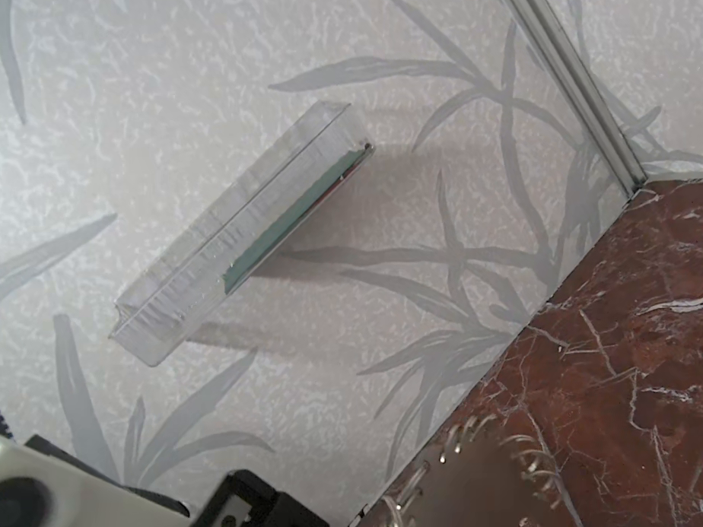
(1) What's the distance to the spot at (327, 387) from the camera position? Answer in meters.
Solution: 0.756
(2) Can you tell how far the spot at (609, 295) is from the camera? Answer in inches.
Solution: 24.4
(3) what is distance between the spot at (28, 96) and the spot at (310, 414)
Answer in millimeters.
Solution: 487
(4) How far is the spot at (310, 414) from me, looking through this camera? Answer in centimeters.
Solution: 75.5
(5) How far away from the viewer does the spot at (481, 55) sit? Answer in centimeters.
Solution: 75.4
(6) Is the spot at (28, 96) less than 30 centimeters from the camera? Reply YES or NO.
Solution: NO
